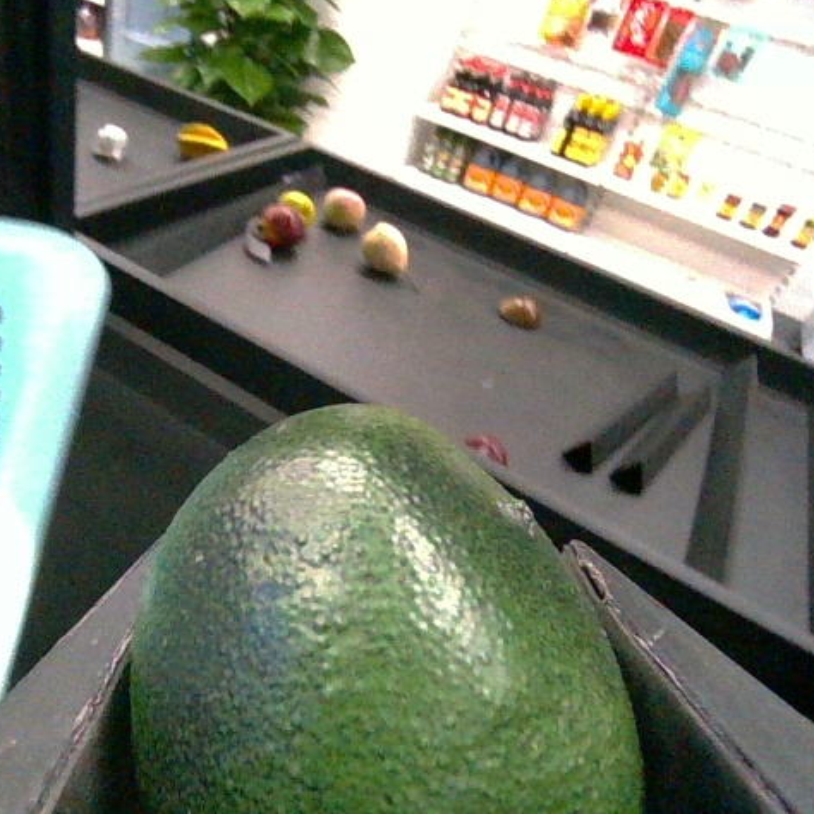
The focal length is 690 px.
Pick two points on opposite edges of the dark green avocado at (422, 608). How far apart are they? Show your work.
Actual span ≈ 5.0 cm
Endpoints: (141, 608), (595, 608)
Span in the image = 595 - 141 = 454 px
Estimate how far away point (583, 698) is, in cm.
6.6
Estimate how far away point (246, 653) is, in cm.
6.3
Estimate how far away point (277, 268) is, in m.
1.183
